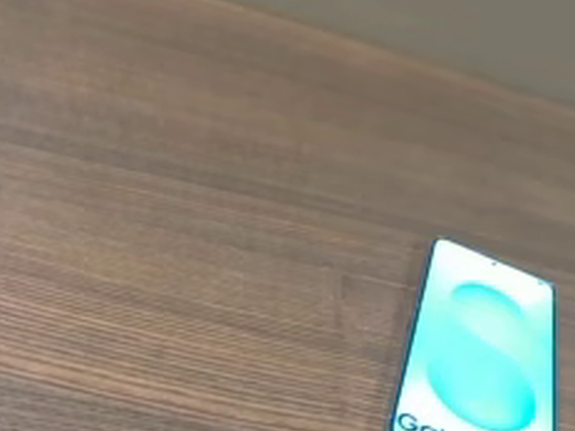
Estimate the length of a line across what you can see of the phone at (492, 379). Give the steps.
Physical span ≈ 7.1 cm
Endpoints: (404, 358), (553, 394)
Span in the image = √((553 − 404)² + (394 − 358)²) = 153 px
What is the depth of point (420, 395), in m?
0.34
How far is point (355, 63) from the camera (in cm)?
59.6
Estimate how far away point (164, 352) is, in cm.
31.3
